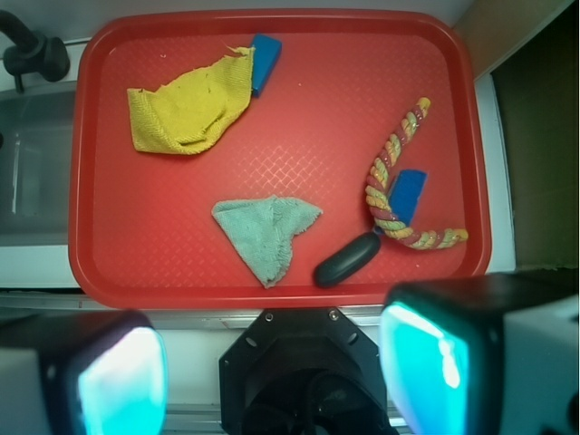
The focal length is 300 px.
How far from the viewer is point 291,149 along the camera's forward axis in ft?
0.961

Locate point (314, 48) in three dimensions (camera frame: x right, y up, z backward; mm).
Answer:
(41, 180, -303)

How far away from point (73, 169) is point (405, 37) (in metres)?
0.365

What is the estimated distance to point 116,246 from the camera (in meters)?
0.282

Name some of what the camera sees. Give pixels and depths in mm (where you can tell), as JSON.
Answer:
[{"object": "blue block", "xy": [265, 62], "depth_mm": 291}, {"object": "yellow cloth", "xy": [185, 114], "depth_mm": 288}, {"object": "braided rope", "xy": [376, 181]}, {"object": "pale blue cloth", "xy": [266, 232], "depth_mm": 275}]

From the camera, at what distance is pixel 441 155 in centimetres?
29.7

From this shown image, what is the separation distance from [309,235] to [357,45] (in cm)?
20.5

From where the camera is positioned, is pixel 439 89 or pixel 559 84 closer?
pixel 559 84

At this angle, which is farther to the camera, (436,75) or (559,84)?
(436,75)

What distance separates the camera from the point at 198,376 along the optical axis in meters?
0.284

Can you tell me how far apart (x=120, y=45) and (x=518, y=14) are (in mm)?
380

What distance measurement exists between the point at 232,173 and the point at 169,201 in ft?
0.219

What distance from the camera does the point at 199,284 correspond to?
280 mm

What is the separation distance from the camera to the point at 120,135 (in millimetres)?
292

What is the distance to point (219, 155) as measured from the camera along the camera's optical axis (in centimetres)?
29.1

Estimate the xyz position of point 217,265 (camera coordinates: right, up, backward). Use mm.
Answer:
(-54, -41, -281)

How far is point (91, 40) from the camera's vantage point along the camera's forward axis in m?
0.289
